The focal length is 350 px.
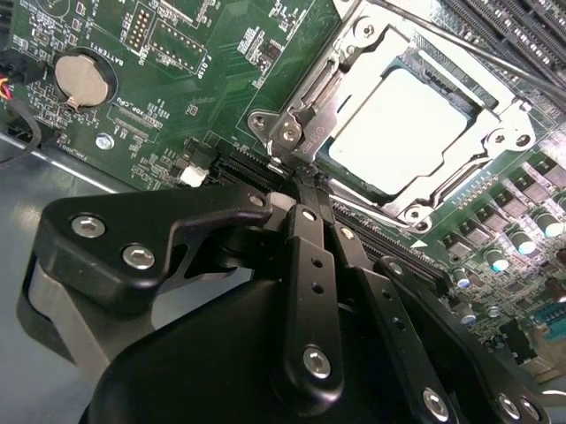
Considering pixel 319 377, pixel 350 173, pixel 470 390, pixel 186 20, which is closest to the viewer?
pixel 319 377

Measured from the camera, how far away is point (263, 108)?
143mm

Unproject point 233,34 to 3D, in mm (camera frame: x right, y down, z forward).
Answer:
(-17, -64, 127)

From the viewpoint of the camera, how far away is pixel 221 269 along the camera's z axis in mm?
110

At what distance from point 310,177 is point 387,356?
8.8 centimetres

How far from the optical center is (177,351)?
6.1 cm

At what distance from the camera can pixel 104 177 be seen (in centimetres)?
16.4

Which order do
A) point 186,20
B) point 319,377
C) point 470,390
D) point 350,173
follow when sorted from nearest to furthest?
point 319,377 < point 470,390 < point 186,20 < point 350,173

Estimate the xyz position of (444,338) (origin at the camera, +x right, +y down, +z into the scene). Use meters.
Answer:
(0.045, 0.035, 0.096)

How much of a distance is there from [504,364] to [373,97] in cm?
19.2

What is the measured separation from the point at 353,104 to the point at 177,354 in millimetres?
107

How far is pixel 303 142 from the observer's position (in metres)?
0.142

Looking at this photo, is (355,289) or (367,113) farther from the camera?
(367,113)

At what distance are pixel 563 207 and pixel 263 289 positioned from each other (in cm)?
15.4

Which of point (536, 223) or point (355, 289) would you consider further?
point (536, 223)

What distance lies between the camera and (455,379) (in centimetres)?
8.9

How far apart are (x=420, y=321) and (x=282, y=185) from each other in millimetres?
80

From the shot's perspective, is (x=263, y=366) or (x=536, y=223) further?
(x=536, y=223)

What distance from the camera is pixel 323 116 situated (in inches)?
5.33

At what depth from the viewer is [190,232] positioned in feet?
0.290

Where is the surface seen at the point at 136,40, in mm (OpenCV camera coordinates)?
(-54, -64, 130)

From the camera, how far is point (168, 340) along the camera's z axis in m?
0.062

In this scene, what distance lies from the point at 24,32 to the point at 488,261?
0.228 meters
